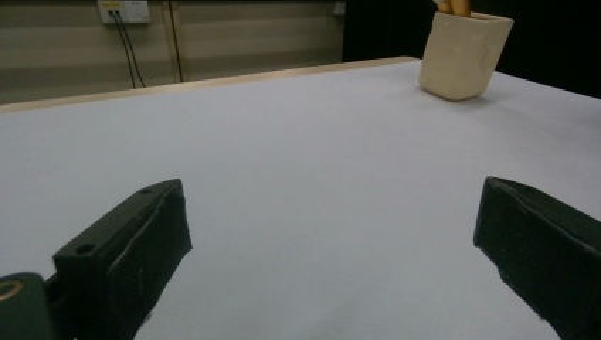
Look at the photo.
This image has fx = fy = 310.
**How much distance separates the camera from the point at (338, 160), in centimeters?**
29.2 centimeters

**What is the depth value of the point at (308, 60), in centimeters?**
182.7 centimeters

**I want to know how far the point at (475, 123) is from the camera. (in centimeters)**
38.4 centimeters

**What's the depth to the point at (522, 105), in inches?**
17.6 inches

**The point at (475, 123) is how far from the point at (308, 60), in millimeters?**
1571 millimeters

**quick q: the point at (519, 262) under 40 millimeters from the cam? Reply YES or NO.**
NO

